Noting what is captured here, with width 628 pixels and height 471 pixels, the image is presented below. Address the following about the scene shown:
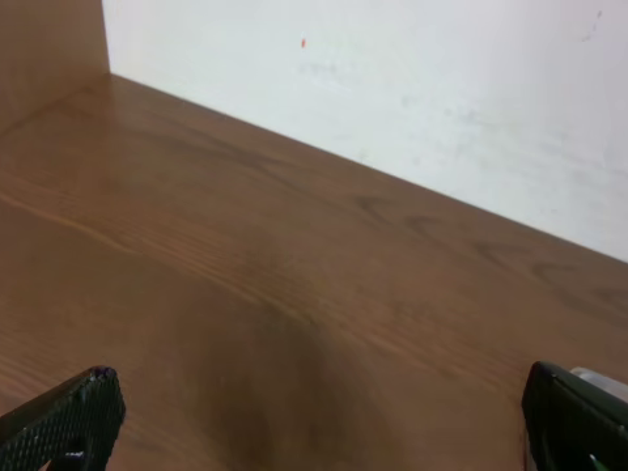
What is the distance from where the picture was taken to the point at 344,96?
67.6 centimetres

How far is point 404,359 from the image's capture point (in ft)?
1.601

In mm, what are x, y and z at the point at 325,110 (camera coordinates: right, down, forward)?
(18, -207, 704)

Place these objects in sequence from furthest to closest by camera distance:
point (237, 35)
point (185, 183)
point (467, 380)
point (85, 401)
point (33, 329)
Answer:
point (237, 35)
point (185, 183)
point (467, 380)
point (33, 329)
point (85, 401)

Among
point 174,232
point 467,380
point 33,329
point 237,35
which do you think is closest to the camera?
point 33,329

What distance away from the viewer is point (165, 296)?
0.484m

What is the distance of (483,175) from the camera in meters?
0.686

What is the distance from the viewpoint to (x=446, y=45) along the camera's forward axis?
0.581 metres

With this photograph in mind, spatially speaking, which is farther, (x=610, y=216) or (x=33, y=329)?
(x=610, y=216)

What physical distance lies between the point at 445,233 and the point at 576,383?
0.600 meters

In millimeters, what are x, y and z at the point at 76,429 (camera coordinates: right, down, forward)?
(-45, 37, 79)

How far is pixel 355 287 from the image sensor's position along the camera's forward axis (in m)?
0.549

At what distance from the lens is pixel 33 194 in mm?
550

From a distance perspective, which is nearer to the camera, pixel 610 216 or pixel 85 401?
pixel 85 401

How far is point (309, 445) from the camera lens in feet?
1.317

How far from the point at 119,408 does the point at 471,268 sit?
586 mm

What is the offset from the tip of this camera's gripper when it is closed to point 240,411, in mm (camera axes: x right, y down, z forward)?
(-71, 137, 316)

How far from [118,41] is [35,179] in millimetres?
322

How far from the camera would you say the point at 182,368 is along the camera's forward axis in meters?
0.429

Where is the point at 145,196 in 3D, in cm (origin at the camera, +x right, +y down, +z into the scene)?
(-23.3, -5.4, 58.8)

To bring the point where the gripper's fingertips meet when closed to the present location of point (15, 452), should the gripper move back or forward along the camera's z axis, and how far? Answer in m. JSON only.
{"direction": "back", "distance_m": 0.031}

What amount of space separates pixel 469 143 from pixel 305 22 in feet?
1.005

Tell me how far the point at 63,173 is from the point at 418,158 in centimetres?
53.4

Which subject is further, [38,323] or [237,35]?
[237,35]

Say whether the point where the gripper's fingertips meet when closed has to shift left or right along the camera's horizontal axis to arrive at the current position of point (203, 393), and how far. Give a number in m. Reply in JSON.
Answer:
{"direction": "left", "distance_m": 0.108}

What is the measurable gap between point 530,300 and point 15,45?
0.807m

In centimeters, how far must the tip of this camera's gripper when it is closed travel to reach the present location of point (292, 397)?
36.1
